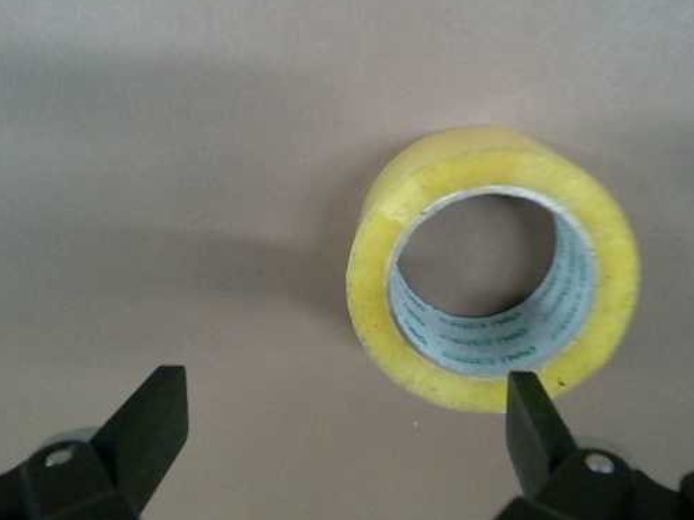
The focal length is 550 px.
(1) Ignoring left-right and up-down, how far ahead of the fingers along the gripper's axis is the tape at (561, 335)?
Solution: 0.06 m in the pointing direction.
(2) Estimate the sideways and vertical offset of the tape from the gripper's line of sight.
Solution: It needs 0.08 m to the right and 0.00 m up.
